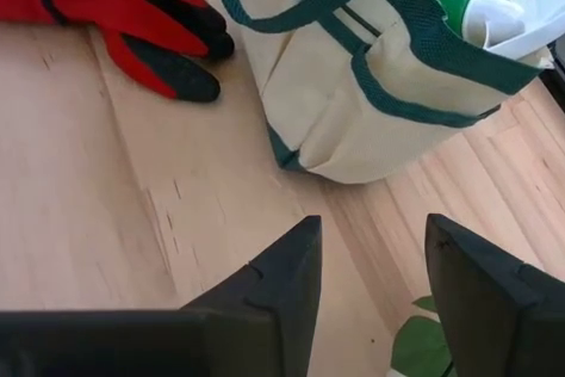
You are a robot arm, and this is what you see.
range to the glove located at 141,19 from gripper tips: 23 centimeters.
